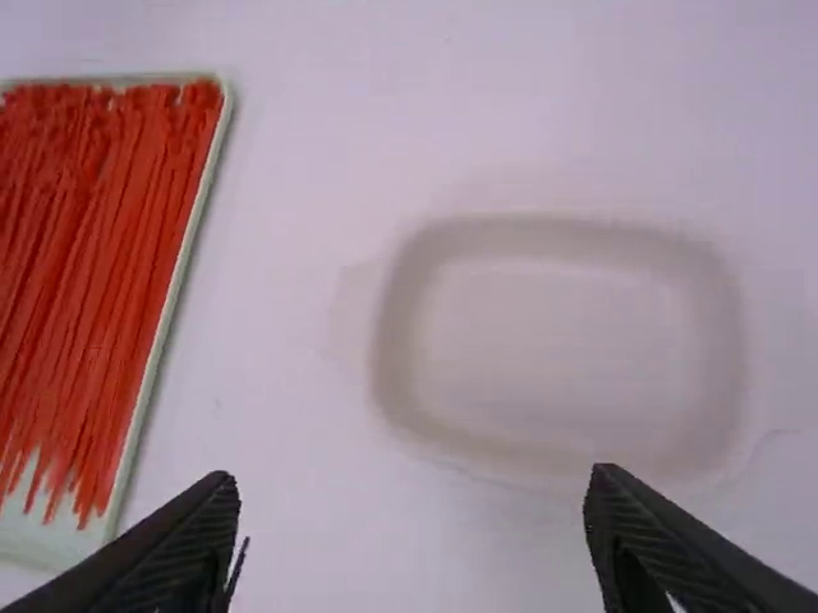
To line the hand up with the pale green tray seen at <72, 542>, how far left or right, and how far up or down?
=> Left by 22.2 centimeters; down by 20.3 centimeters.
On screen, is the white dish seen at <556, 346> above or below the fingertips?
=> Above.
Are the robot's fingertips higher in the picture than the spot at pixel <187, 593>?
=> Yes.
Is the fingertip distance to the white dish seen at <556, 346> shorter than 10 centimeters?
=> No.
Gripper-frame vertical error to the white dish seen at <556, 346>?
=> Down by 7.2 centimeters.
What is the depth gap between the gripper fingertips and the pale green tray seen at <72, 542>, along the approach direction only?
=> About 15.4 centimeters.
